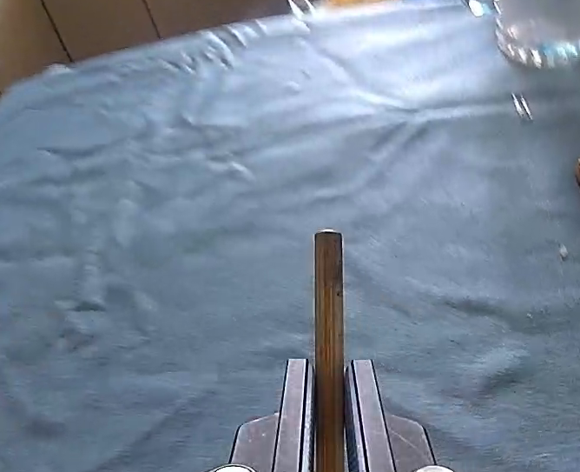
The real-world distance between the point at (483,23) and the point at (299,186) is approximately 26.3 centimeters.
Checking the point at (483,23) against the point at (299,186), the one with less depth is the point at (299,186).
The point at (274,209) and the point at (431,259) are 10.7 centimeters apart.
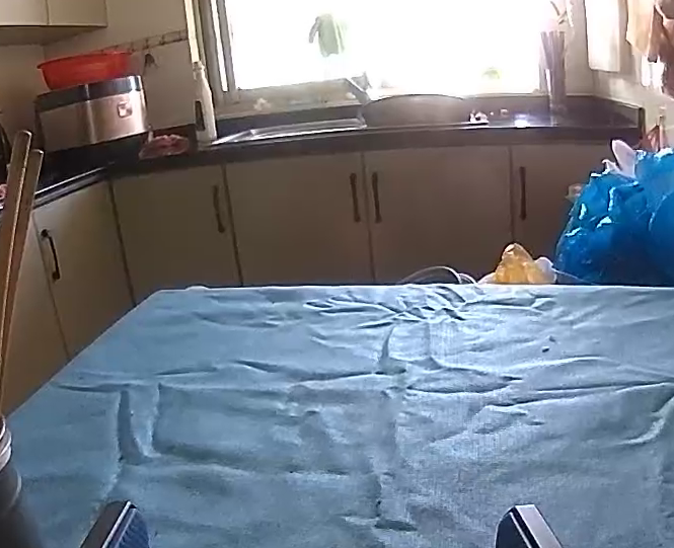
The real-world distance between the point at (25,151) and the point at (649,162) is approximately 75.2 centimeters.
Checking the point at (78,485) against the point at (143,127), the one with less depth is the point at (78,485).
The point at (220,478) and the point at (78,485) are 9.5 centimeters apart.
